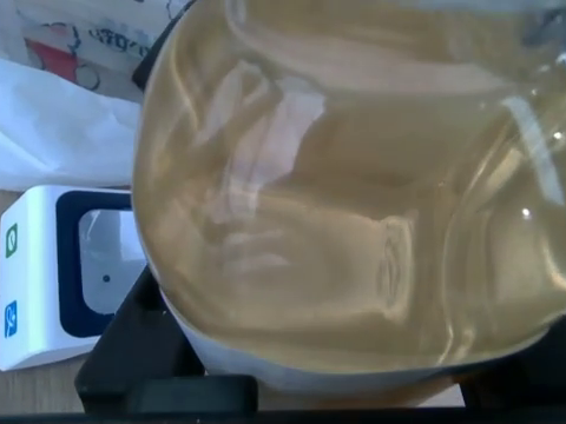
The surface at column 39, row 143 and the white shopping bag at column 25, row 106: distance (centimeters)?
=> 1.9
camera distance: the surface at column 157, row 27 less than the surface at column 5, row 366? True or false?
=> false
Estimate the true distance between the surface at column 68, row 218 and the scanner at column 66, row 283. (in centimeters)
=> 3.7
What's the range from the camera to the white shopping bag at column 25, row 106 (centimeters)?
=> 19.9
